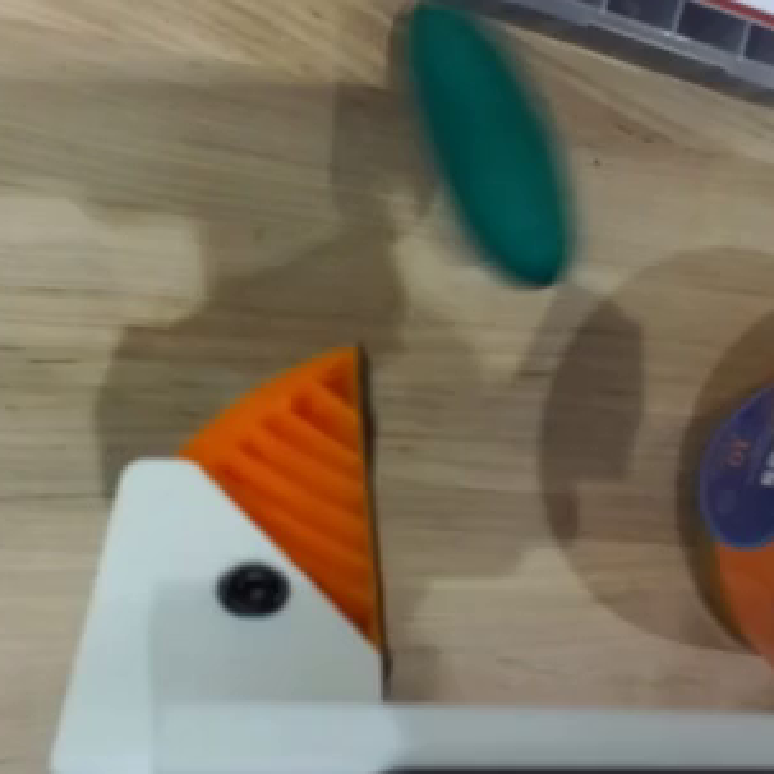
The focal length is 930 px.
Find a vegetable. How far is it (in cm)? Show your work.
Position in the image: (489, 144)
Edge pixels: (433, 1), (550, 284)
Size in pixels = √((550 - 433)² + (284 - 1)²) = 306 px
Physical size ≈ 9.2 cm
Depth = focal length × physical size / size in pixels = 930 × 9.2 / 306 = 28.0 cm
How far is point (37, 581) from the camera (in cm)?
28.1
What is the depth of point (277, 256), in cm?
29.1
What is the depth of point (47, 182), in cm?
27.2
